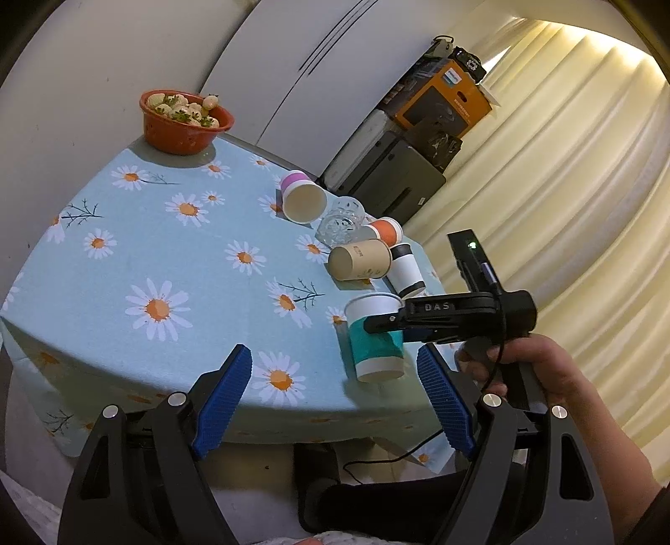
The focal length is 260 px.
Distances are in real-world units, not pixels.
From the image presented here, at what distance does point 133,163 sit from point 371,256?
40.1 centimetres

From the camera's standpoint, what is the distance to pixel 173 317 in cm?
20.1

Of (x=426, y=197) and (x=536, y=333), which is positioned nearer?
(x=536, y=333)

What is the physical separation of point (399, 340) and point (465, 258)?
0.386 feet

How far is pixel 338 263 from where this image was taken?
38.6cm

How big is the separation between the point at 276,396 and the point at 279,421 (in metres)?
0.056

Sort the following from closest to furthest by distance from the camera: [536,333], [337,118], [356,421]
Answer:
[356,421]
[536,333]
[337,118]

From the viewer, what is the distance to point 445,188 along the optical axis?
1318mm

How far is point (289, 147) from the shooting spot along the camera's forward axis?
60.24 inches

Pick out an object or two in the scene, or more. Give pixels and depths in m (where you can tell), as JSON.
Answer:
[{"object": "daisy-print cloth", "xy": [167, 251], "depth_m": 0.235}, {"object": "curtain", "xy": [565, 188]}]

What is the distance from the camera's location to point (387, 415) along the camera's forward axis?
319 mm

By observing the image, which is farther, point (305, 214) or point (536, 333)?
point (536, 333)

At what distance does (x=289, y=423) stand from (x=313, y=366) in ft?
0.251

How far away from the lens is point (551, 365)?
162 millimetres

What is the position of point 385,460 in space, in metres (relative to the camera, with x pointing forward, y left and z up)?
(0.695, -0.162, -0.591)

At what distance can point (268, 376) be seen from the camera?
22.8 cm

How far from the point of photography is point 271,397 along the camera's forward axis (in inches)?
8.44

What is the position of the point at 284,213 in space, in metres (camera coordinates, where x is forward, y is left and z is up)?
(0.428, 0.090, 0.116)
